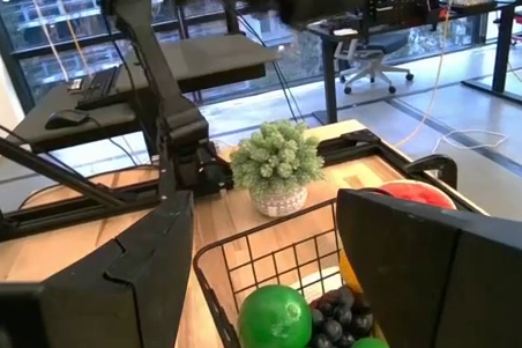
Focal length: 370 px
Q1. How far forward must the end effector still travel before its fingertips draw even with the fruit at [275, 319] in cm?
A1. The gripper's remaining advance to be level with the fruit at [275, 319] is 15.3 cm.

Q2. Which way, and how far, should the hand shift sideways to be centered on the fruit at [275, 319] in cm?
A2. In the left-right direction, the fruit at [275, 319] is displaced from the claw by 2.7 cm right.

Q3. on the wrist cam picture how far up or down is the fruit at [275, 319] from where the fingers aim
Give it in cm.
A3. In the gripper's frame, the fruit at [275, 319] sits relative to its pointing line, up or down, at 20.5 cm down.

